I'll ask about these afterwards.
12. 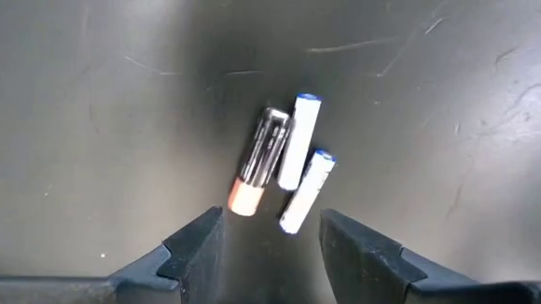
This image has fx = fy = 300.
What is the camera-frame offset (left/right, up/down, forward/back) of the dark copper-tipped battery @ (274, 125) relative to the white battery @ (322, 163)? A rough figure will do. Left 2 cm, then up 2 cm, then back 1 cm.
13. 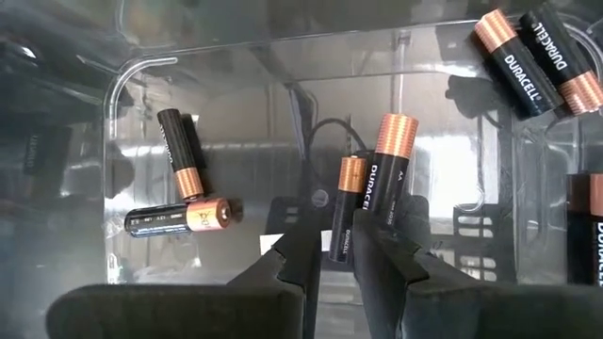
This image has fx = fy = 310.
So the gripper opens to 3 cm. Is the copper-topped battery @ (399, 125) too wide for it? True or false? False.
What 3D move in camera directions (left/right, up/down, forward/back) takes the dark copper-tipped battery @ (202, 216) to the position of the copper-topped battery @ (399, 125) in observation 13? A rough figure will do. Right 9 cm, then up 4 cm, then back 2 cm.
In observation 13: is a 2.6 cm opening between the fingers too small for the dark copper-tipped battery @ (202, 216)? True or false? False.
